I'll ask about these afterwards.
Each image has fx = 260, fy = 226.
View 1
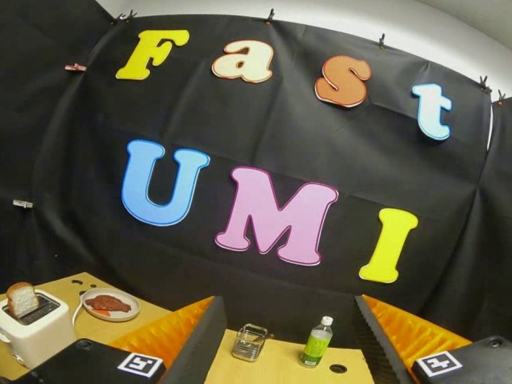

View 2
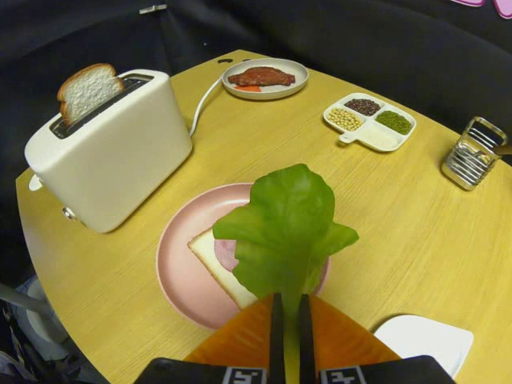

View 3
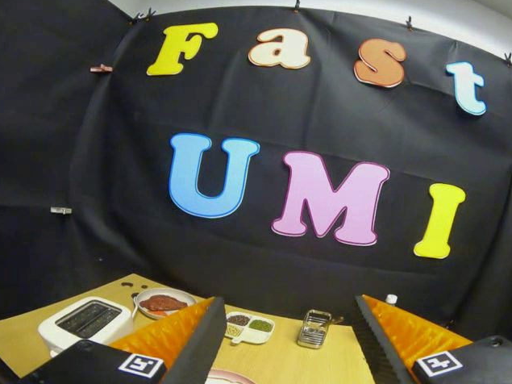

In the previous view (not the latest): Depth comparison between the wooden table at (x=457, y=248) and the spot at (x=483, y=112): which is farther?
The spot at (x=483, y=112)

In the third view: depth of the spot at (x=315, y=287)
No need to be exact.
~81 cm

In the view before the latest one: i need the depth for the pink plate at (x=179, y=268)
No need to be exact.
~31 cm

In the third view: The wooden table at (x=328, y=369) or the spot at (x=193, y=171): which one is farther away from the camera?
The spot at (x=193, y=171)

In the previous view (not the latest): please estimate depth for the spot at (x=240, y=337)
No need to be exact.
~10 cm

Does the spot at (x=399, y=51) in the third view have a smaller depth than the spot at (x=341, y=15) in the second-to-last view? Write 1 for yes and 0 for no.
0

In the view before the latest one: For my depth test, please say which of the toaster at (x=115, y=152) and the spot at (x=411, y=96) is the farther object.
The spot at (x=411, y=96)

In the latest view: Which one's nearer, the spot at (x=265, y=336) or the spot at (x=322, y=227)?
The spot at (x=265, y=336)

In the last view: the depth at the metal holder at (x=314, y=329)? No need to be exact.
~60 cm

